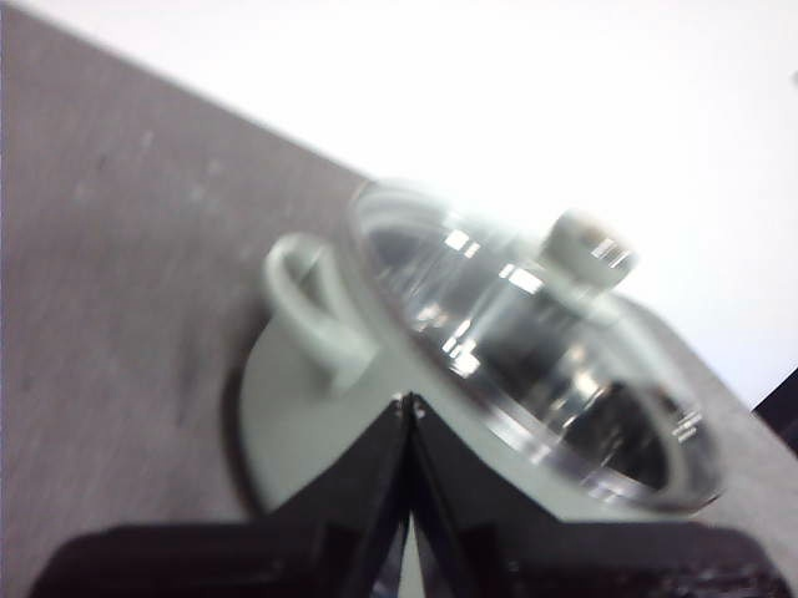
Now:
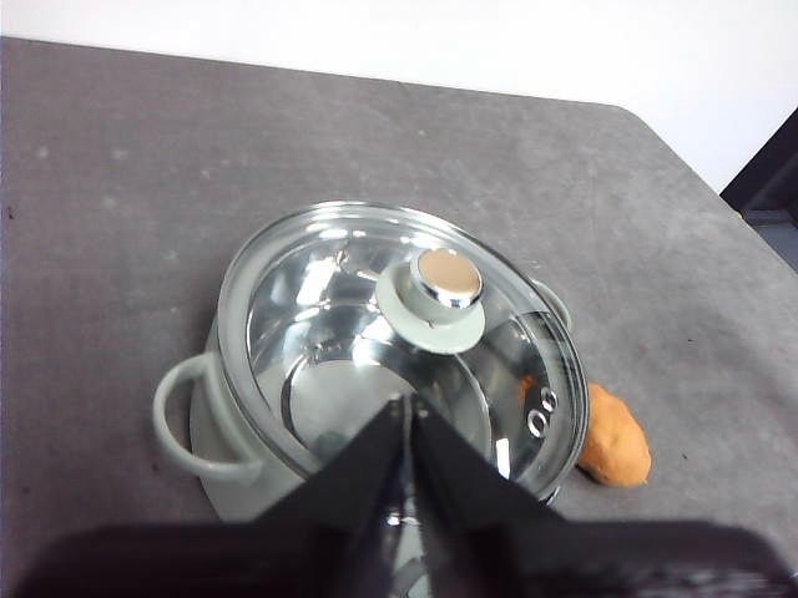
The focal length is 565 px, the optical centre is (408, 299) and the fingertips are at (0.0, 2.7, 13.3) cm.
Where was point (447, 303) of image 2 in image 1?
[598, 256]
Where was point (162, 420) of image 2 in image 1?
[276, 275]
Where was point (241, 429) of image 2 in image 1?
[361, 304]
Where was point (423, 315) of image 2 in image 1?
[572, 266]
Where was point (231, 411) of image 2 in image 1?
[350, 288]
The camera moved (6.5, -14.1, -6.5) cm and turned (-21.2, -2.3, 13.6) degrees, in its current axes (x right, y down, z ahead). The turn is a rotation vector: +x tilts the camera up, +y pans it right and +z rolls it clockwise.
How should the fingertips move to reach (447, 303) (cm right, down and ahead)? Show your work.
Same point in image 1: (598, 256)
Lens distortion: small
With the camera's turn undone = (598, 256) rotated by (21.2, 2.3, -13.6) degrees = (604, -27)
Disparity in y = -27 - 303 = -330 px
Pixels from centre = -27 - 299 = -326 px
Depth = (focal length * move down - pixels from centre * move ahead) / disparity = (565 * (-14.1) - (-326) * (-6.5)) / (-330) = (-7966.5 - 2119) / (-330) = -10085.5 / (-330) = 30.6 cm
Right of the camera = (x - centre x) * depth / focal length = (447 - 408) * 30.6 / 565 = 2.1 cm
Down from the camera = (y - centre y) * depth / focal length = (303 - 299) * 30.6 / 565 = 0.2 cm
From the fingertips = (right, down, depth) - fingertips = (2.1, 0.2, 30.6) - (0.0, 2.7, 13.3) = (2.1, -2.5, 17.3) cm
Would closing now pinch that exact spot? no
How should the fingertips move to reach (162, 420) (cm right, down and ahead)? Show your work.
Same point in image 1: (276, 275)
Lens distortion: small
With the camera's turn undone = (276, 275) rotated by (21.2, 2.3, -13.6) degrees = (262, 88)
Disparity in y = 88 - 420 = -332 px
Pixels from centre = 88 - 299 = -211 px
Depth = (focal length * move down - pixels from centre * move ahead) / disparity = (565 * (-14.1) - (-211) * (-6.5)) / (-332) = (-7966.5 - 1371.5) / (-332) = -9338 / (-332) = 28.1 cm
Right of the camera = (x - centre x) * depth / focal length = (162 - 408) * 28.1 / 565 = -12.2 cm
Down from the camera = (y - centre y) * depth / focal length = (420 - 299) * 28.1 / 565 = 6.0 cm
From the fingertips = (right, down, depth) - fingertips = (-12.2, 6.0, 28.1) - (0.0, 2.7, 13.3) = (-12.2, 3.3, 14.8) cm
Would closing now pinch that exact spot? no
